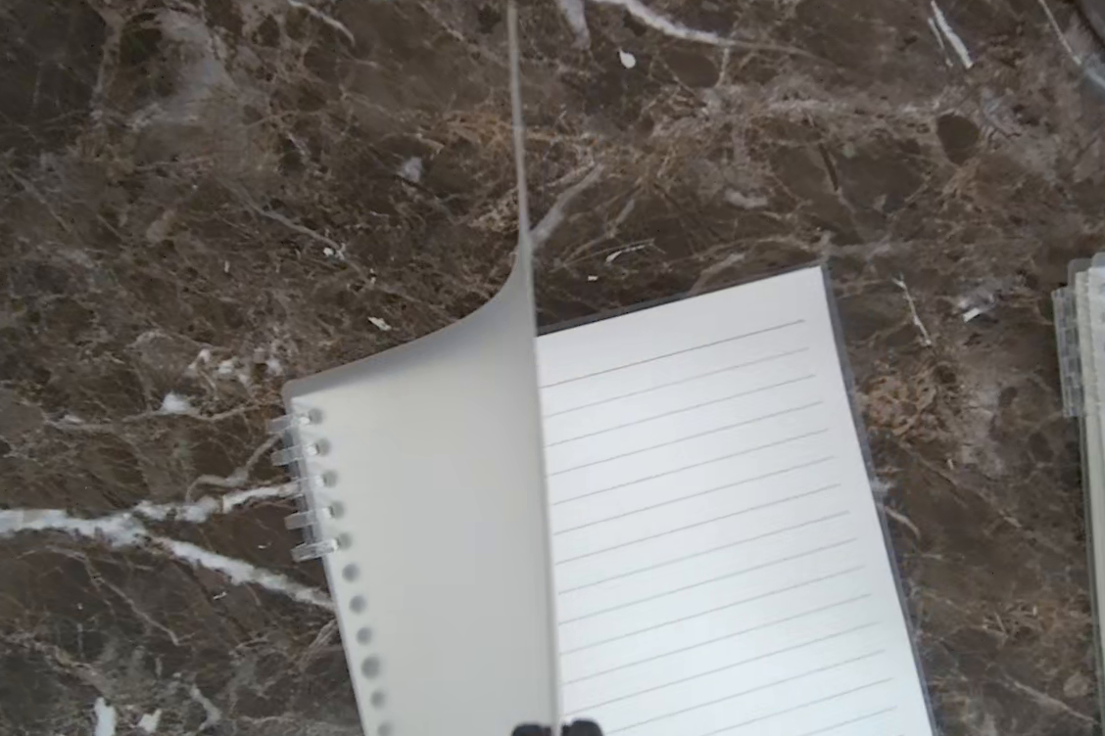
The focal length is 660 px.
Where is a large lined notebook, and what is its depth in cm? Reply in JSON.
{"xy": [705, 619], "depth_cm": 21.9}
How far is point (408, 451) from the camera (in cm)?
21.5
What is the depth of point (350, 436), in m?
0.21
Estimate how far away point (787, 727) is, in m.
0.22
